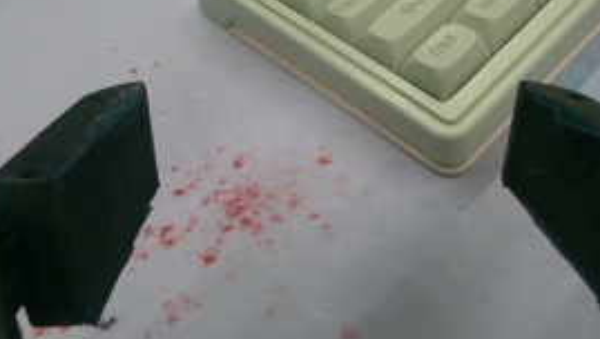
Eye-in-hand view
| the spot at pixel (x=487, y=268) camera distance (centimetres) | 13.4 |
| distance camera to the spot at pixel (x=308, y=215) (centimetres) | 15.8 |
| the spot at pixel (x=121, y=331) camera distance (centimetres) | 15.6 |
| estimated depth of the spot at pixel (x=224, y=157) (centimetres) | 18.1 |
